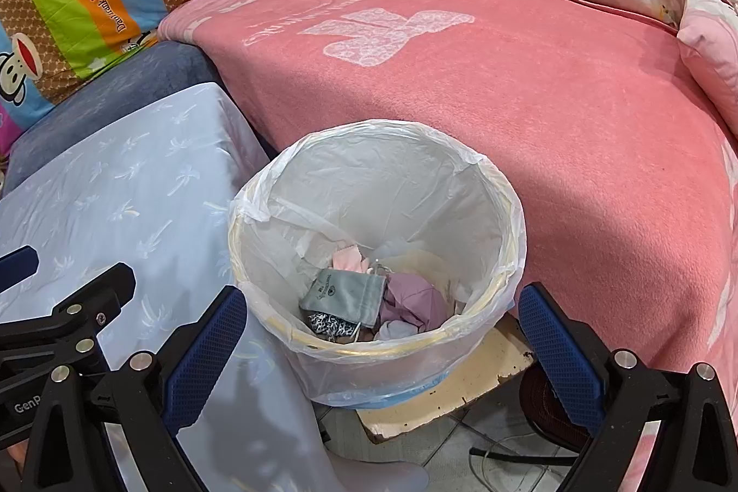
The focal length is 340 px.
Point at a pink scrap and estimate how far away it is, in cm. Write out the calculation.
Pixel: (350, 260)
Edge pixels: (332, 255), (366, 260)
Size in the image = √((366 − 332)² + (260 − 255)²) = 34 px
Physical size ≈ 4.7 cm
Depth = focal length × physical size / size in the image = 340 × 4.7 / 34 = 47.0 cm
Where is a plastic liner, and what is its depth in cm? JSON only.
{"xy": [380, 157], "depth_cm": 38.3}
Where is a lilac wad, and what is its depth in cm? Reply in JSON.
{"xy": [412, 299], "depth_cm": 35.5}
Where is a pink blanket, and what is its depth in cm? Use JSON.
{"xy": [489, 92], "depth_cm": 35.3}
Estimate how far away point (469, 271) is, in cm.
37.3
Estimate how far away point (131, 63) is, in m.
0.797
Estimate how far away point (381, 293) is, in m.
0.399
